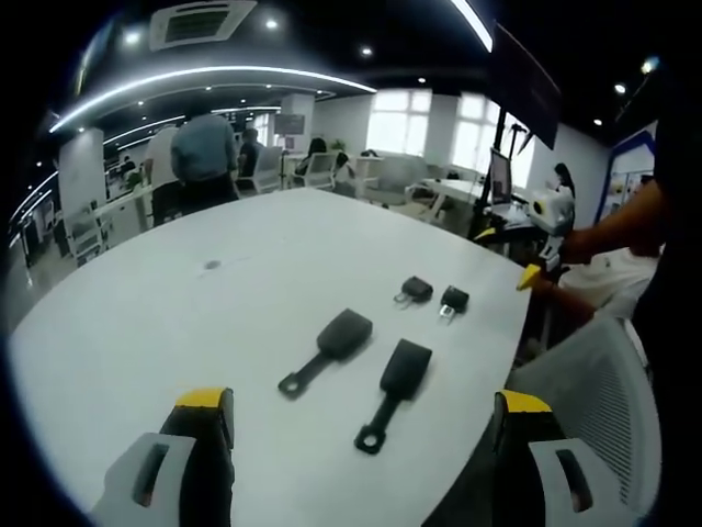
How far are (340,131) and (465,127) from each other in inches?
126.86

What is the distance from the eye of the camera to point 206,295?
1.256 ft

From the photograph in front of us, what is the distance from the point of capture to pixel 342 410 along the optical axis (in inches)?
9.50

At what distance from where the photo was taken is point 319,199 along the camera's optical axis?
1.03m

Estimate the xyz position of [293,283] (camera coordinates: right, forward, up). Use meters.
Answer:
(-0.134, 0.446, -0.007)

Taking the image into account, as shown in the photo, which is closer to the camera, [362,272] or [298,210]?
[362,272]

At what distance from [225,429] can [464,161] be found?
464.3 cm

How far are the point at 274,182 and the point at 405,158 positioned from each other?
69.01 inches

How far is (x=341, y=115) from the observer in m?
4.91

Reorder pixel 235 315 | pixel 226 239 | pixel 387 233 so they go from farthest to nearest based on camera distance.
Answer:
1. pixel 387 233
2. pixel 226 239
3. pixel 235 315

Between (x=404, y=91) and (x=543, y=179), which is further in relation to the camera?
(x=404, y=91)

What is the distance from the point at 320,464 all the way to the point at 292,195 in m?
1.13

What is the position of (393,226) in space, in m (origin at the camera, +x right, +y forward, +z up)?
(0.110, 0.775, 0.184)

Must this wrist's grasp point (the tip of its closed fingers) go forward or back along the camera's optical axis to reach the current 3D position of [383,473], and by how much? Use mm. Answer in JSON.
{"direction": "forward", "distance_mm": 61}

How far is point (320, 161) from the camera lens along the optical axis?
2925mm

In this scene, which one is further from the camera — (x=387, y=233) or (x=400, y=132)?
(x=400, y=132)

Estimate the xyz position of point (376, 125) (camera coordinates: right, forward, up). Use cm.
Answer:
(36.0, 449.3, 357.2)

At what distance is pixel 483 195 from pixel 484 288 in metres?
0.56

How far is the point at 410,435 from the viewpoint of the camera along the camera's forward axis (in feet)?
0.71

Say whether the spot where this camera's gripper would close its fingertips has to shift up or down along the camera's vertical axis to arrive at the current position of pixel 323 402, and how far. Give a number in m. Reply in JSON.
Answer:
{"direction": "down", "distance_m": 0.087}

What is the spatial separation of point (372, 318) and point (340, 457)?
0.752 feet

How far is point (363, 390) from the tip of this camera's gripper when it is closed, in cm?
17.1

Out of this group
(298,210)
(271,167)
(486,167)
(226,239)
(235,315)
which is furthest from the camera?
(486,167)

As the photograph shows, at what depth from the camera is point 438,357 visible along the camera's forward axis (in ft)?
1.04

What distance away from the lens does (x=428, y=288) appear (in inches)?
16.79

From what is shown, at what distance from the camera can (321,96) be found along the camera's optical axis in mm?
4954

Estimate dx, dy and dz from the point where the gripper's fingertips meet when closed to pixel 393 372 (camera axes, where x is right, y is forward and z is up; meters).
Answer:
(0.036, 0.151, -0.054)
